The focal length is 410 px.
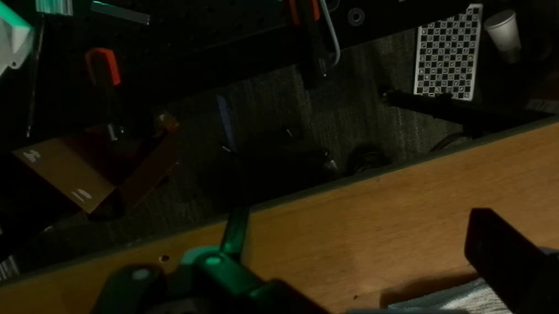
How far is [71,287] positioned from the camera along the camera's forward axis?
1.513 feet

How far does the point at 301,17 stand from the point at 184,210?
3.737 feet

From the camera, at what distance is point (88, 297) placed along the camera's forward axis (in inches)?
18.35

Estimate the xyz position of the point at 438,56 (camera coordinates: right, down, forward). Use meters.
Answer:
(0.552, -0.350, 1.406)

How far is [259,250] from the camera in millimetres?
463

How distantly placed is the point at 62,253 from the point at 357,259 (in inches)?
53.97

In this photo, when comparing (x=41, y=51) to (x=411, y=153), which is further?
(x=411, y=153)

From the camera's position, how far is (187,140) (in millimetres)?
1413

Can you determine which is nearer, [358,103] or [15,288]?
[15,288]

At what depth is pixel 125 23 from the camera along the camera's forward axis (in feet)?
1.569

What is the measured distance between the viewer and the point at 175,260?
461 mm

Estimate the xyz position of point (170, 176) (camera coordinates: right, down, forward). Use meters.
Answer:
(-0.387, 0.071, 1.442)

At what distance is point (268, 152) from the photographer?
1441 mm

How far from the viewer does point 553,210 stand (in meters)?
0.472

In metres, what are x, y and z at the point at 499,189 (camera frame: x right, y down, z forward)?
(0.251, 0.037, 0.461)

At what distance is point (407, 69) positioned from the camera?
140.9 centimetres

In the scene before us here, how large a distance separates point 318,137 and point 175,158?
507 millimetres

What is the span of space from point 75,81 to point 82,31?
5.9 cm

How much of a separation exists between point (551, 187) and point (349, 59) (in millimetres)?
993

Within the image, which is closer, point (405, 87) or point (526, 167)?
point (526, 167)

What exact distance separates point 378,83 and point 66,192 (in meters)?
1.056
